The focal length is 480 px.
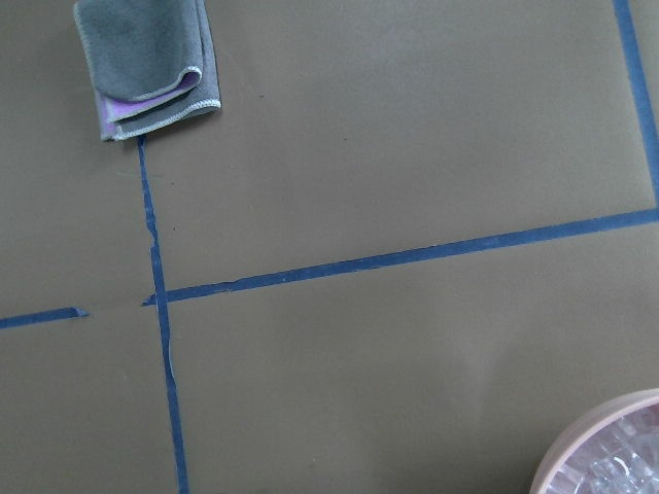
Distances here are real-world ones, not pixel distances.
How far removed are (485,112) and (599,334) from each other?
18.5 centimetres

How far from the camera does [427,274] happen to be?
1.217 ft

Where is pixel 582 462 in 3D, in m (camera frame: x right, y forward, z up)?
(0.151, 0.285, -0.131)

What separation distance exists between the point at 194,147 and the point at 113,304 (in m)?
0.158

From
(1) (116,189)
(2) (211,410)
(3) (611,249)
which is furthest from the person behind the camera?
(1) (116,189)

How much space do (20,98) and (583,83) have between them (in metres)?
0.503

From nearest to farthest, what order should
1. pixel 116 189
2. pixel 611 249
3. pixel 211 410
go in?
pixel 611 249 → pixel 211 410 → pixel 116 189

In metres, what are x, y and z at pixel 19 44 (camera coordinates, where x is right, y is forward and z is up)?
(-0.307, 0.466, 0.198)

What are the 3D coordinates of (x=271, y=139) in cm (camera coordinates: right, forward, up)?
(-5.0, 40.4, 9.0)

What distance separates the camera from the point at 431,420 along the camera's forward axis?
1.198 ft

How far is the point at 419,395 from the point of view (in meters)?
0.368

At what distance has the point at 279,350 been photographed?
1.292 feet

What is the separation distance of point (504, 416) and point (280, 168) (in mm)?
262

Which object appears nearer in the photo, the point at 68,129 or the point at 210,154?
the point at 210,154

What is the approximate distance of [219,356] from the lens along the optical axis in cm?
40.5

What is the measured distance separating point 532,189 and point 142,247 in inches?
12.98

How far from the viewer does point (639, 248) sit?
0.340 meters

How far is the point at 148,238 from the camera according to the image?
0.425 meters

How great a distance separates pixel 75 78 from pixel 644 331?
52.5 cm

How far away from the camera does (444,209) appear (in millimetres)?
371

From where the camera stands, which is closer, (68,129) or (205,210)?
(205,210)

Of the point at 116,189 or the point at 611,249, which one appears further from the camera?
the point at 116,189

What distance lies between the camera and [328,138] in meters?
0.393
